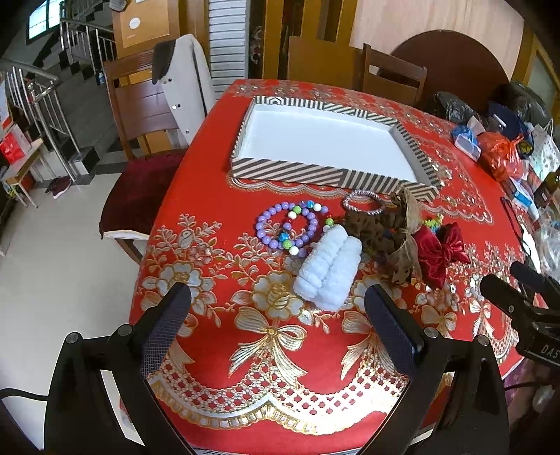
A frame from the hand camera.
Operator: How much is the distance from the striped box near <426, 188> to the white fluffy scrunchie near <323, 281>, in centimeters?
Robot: 23.8 cm
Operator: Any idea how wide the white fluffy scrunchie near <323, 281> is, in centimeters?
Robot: 4.6 cm
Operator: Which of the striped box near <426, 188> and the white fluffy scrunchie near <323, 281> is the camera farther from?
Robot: the striped box
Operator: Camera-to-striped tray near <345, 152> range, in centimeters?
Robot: 34.7 cm
